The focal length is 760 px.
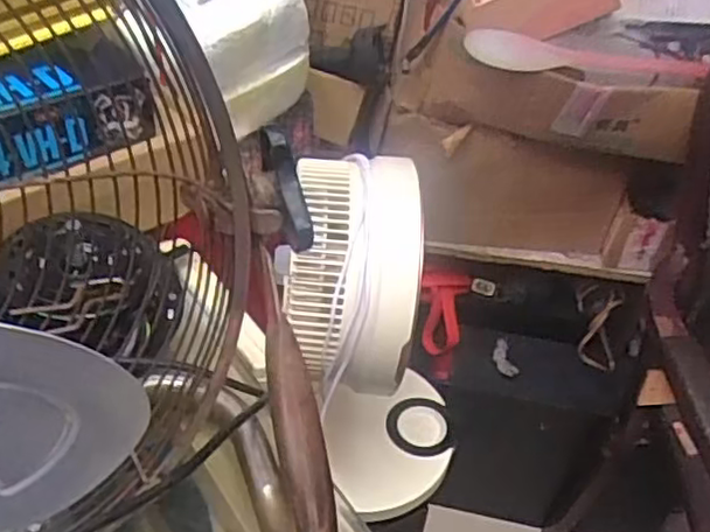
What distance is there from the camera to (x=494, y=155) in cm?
102.2

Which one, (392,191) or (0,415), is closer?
(0,415)

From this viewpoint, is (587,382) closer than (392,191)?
No

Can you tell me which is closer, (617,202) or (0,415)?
(0,415)

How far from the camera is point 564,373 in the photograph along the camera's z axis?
127.7cm

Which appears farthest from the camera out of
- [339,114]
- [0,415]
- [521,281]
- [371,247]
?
[521,281]

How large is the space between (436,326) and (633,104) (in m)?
0.525

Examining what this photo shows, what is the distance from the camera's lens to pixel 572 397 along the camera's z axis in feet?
4.113

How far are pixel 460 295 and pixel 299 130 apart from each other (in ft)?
1.554

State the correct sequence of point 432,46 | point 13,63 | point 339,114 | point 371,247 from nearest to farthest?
point 13,63 < point 371,247 < point 432,46 < point 339,114

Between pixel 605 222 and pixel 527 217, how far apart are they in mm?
126

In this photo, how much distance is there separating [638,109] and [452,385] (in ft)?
1.763

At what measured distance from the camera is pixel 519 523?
1507 millimetres

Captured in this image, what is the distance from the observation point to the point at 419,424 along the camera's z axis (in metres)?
1.054

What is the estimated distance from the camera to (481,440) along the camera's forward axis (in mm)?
1290

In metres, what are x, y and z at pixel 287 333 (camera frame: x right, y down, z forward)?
(-0.029, 0.029, 0.323)

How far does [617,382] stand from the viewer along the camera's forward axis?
1252 mm

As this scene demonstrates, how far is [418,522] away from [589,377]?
0.420 m

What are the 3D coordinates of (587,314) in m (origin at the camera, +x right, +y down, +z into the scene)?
(0.386, 0.081, 1.262)

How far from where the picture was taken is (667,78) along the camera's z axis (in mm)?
933

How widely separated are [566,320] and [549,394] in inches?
5.19

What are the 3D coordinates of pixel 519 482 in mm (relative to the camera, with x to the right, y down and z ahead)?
(293, 387, 1353)

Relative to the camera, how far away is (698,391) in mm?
808
